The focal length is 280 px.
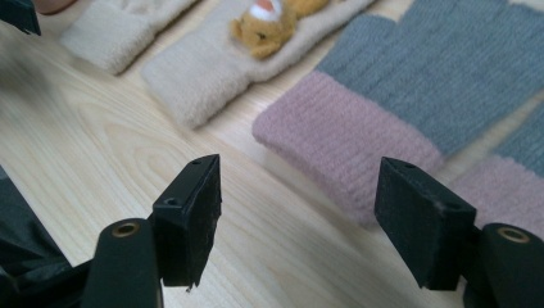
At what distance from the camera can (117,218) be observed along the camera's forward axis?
0.525ft

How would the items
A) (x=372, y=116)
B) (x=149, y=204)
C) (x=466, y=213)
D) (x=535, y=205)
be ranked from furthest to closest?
(x=149, y=204)
(x=372, y=116)
(x=535, y=205)
(x=466, y=213)

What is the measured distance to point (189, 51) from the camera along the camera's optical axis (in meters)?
0.197

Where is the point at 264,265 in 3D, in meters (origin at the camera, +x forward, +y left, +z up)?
(0.129, 0.003, -0.052)

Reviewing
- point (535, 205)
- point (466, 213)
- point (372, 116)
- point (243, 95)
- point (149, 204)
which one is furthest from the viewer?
point (243, 95)

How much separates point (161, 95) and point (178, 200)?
138mm

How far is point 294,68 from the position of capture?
183 millimetres

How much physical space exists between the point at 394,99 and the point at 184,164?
0.122m

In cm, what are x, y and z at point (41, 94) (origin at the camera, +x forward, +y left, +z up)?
(23.7, 19.7, 5.1)

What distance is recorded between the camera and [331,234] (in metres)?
0.129

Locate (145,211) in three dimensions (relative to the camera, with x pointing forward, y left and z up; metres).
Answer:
(0.158, 0.071, -0.032)

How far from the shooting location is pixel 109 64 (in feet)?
0.710

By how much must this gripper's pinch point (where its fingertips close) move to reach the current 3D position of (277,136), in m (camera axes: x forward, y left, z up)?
(0.024, 0.006, 0.015)

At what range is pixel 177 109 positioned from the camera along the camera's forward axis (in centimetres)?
17.7

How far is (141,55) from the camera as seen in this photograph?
8.99 inches

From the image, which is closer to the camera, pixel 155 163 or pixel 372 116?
pixel 372 116

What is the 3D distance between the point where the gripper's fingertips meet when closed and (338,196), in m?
0.023

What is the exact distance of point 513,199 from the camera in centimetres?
10.4

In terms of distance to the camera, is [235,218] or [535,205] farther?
[235,218]

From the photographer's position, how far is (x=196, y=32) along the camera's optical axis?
0.668 ft

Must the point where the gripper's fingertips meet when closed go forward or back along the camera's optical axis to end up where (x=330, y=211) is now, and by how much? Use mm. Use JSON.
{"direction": "forward", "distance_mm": 21}

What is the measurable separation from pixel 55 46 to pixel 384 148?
1.031 ft

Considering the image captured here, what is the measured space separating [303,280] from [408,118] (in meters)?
0.089

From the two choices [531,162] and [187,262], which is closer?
[187,262]

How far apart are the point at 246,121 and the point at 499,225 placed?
0.132m

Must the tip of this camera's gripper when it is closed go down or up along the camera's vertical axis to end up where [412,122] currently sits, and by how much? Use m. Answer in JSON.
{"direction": "up", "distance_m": 0.021}

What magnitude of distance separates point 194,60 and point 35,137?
0.457 ft
